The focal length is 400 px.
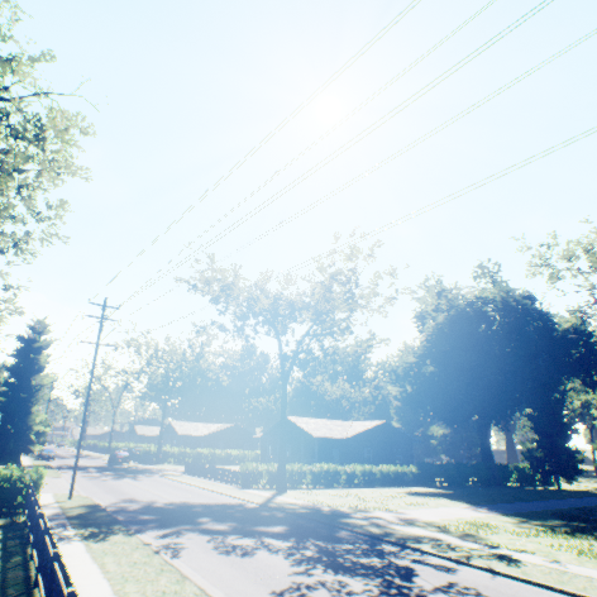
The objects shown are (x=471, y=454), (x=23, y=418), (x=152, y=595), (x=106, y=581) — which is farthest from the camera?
(x=471, y=454)

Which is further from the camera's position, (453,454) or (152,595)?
(453,454)

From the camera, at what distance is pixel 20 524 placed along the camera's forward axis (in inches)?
604

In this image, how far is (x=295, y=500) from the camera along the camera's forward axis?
26245 mm

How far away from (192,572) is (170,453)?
181 ft

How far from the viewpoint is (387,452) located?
4953cm

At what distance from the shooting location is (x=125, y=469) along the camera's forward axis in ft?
146

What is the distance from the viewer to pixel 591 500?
123ft

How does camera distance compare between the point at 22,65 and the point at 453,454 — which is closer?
the point at 22,65

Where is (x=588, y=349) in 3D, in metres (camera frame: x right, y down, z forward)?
(32.38, 5.87, 48.85)

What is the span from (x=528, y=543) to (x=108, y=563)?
653 inches

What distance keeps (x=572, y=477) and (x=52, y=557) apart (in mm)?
55306

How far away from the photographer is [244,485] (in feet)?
107

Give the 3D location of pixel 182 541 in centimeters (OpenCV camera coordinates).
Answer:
(-426, 885, 1428)

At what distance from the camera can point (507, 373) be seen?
48904 millimetres

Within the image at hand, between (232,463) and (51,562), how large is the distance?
63.4 metres

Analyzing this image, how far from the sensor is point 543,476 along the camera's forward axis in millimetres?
48727

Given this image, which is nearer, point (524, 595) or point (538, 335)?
point (524, 595)

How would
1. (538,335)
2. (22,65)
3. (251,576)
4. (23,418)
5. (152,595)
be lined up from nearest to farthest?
1. (152,595)
2. (251,576)
3. (22,65)
4. (23,418)
5. (538,335)

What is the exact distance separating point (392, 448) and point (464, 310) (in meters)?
18.5

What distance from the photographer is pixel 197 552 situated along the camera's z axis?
13.1 meters

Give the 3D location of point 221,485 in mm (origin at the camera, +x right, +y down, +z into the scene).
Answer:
(-6504, 15536, 33013)

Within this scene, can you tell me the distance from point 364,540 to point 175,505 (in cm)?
1136
